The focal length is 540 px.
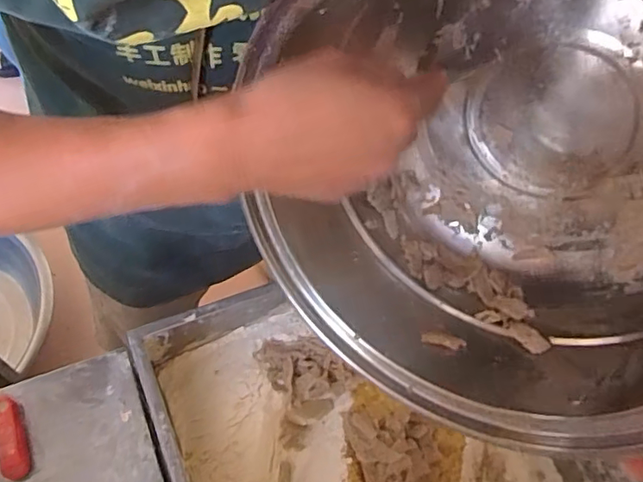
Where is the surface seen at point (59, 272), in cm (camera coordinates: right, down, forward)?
(-60.2, 7.1, 117.0)

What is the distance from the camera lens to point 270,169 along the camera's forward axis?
11.11 inches

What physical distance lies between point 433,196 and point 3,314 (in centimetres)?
110.9

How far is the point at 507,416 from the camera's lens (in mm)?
351

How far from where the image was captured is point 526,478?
0.606 m

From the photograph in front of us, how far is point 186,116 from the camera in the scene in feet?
0.861

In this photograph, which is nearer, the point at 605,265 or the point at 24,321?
the point at 605,265

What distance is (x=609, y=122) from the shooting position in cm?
38.6

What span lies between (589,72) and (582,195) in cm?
8.6

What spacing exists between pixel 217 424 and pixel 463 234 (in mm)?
283

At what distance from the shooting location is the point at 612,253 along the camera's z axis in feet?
1.367

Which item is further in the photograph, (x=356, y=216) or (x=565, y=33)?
(x=356, y=216)

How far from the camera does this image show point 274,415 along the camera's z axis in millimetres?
527

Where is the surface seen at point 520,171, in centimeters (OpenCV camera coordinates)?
(14.5, -5.2, 43.7)

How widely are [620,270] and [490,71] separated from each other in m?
0.165

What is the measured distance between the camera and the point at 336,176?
294mm

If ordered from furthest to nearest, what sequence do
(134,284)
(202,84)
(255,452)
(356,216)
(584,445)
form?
(134,284)
(255,452)
(356,216)
(202,84)
(584,445)

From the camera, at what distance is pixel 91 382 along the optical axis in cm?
48.6

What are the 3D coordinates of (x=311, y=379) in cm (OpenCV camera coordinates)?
(-1.2, 13.7, 54.0)

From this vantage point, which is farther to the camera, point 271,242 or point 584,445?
point 271,242

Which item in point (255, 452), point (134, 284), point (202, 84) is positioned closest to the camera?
point (202, 84)

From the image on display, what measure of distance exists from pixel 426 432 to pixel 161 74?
0.434 metres

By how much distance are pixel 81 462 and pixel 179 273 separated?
22.7cm
